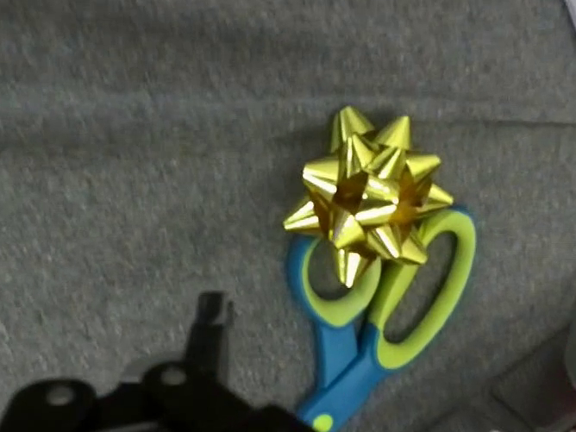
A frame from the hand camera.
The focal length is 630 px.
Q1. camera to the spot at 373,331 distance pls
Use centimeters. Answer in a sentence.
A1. I'd say 28.5 centimeters.

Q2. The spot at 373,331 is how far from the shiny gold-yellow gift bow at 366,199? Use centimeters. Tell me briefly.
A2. 6.8 centimeters

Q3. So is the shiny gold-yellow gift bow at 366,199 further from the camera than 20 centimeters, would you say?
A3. Yes.

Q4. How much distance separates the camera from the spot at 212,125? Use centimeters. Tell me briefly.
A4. About 25.0 centimeters from the camera.

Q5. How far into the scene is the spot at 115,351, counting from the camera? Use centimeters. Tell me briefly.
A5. About 26.1 centimeters from the camera.

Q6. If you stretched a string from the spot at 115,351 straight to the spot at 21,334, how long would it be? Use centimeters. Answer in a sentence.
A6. It's about 3.7 centimeters.

